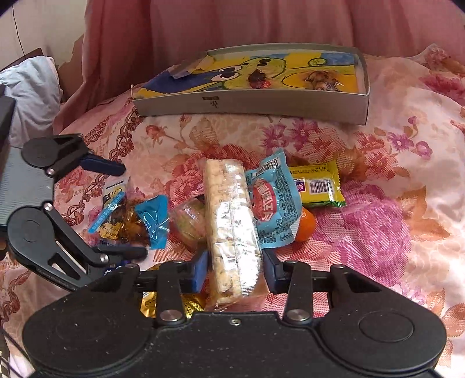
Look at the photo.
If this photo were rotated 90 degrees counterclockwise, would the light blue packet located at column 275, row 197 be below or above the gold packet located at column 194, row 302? above
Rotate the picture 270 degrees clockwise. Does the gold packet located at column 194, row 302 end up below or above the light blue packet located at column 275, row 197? below
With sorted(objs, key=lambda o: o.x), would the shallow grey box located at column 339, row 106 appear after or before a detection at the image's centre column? after
